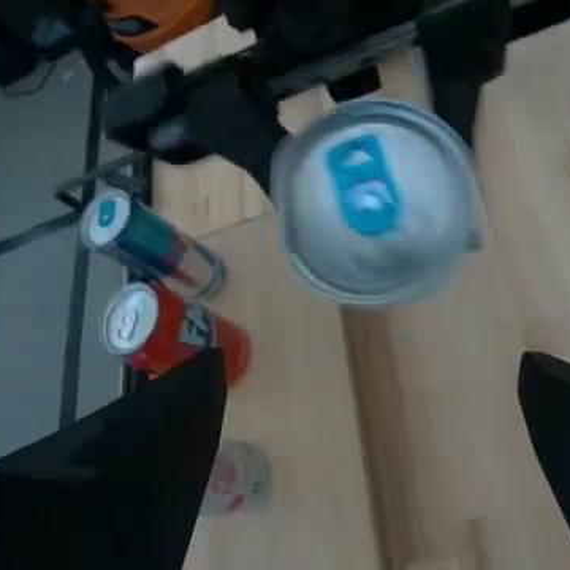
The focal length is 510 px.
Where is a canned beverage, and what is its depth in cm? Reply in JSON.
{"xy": [125, 231], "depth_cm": 40.4}
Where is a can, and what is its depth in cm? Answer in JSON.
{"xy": [376, 184], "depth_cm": 12.5}
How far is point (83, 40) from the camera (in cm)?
256.2
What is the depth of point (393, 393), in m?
0.45
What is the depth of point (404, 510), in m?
0.41
